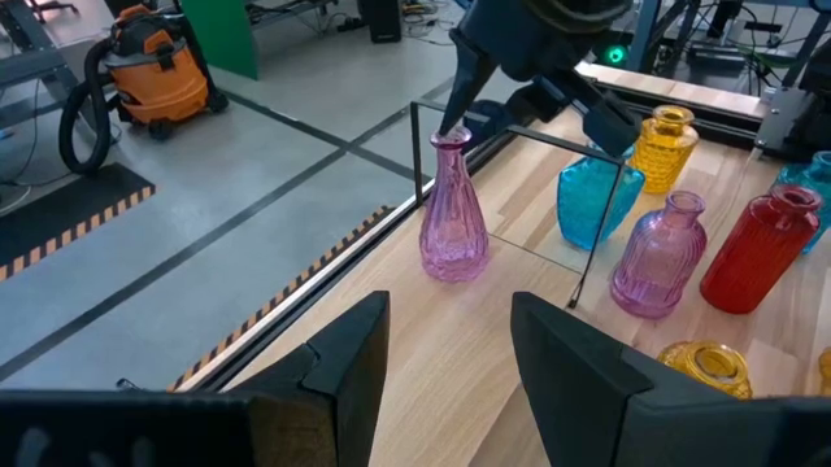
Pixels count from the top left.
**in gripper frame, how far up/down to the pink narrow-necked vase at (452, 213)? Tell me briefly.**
It's 2.2in down.

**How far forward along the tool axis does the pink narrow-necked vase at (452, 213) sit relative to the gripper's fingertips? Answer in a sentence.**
For the fingertips to be even with the pink narrow-necked vase at (452, 213), the arm must advance 10.7in.

